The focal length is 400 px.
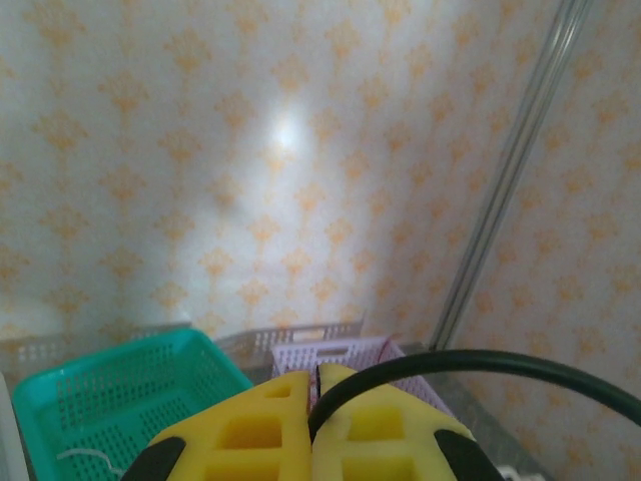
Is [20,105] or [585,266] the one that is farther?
[585,266]

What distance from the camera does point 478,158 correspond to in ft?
2.548

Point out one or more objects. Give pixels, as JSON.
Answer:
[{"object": "black cable", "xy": [481, 363]}]

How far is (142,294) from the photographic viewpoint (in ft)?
2.049

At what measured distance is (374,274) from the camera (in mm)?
804

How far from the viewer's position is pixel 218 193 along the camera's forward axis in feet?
1.977

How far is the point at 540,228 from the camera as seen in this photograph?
2.464 feet

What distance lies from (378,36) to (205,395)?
620mm

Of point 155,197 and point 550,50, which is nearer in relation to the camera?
point 155,197

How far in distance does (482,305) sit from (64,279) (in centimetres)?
80.1

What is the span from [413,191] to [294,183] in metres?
0.243

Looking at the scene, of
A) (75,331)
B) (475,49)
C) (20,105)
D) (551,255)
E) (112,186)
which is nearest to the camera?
(20,105)

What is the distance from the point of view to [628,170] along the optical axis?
62.3cm

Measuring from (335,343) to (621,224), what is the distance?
20.50 inches

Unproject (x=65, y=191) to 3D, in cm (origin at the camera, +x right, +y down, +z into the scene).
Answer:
(-33.1, -6.6, 51.8)

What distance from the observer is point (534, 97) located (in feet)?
2.419

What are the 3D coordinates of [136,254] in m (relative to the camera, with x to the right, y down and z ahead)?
(-0.270, 0.019, 0.592)

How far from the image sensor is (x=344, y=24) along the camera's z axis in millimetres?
564
